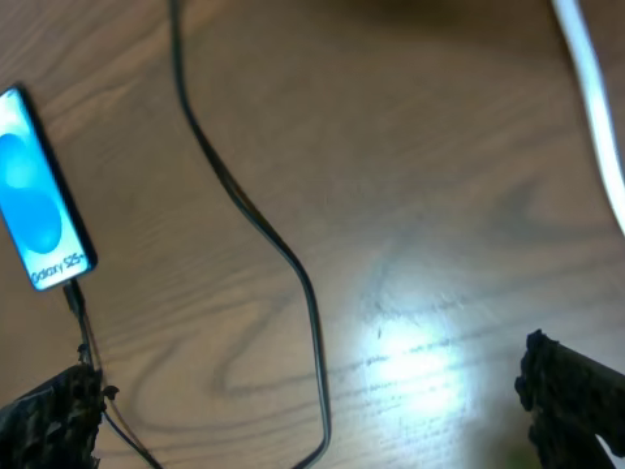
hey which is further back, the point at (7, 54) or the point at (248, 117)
point at (7, 54)
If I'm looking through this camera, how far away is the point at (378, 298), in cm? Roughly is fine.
27
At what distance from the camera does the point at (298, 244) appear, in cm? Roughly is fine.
28
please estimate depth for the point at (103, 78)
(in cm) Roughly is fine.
30
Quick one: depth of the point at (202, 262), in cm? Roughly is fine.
30
